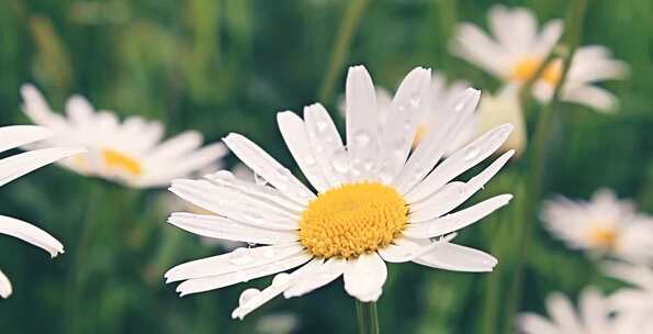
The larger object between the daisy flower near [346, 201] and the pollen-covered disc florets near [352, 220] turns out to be the daisy flower.
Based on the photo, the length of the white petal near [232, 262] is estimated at 19 millimeters.
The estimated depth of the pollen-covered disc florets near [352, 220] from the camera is 244 millimeters.
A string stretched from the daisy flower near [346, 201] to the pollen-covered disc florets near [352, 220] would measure 9 millimeters.
